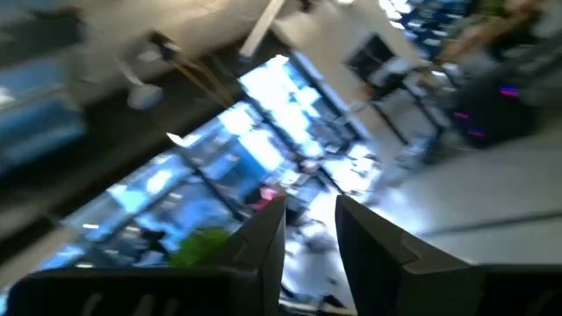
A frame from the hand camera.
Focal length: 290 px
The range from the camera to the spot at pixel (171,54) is 3.251m.
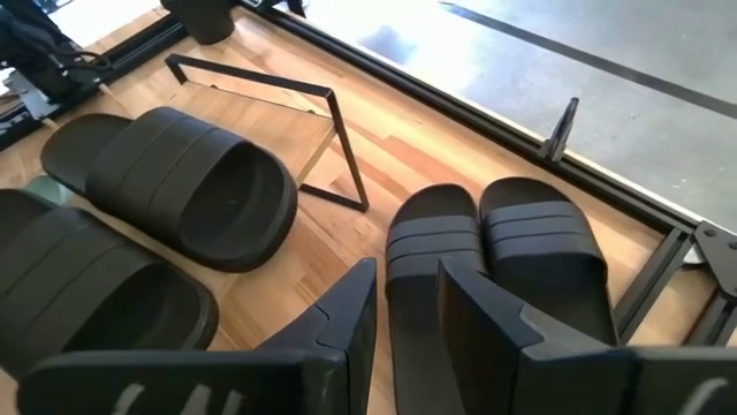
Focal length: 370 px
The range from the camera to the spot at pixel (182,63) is 0.374m.
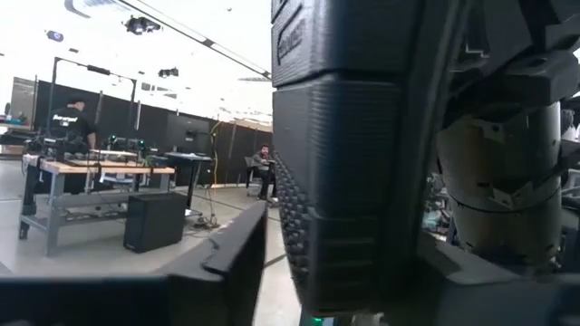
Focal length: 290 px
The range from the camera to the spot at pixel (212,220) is 4.418m.
